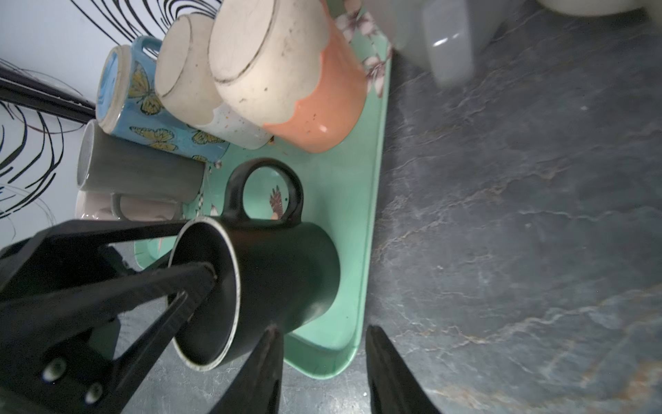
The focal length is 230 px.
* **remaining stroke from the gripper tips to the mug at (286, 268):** 5 centimeters
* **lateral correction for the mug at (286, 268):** left
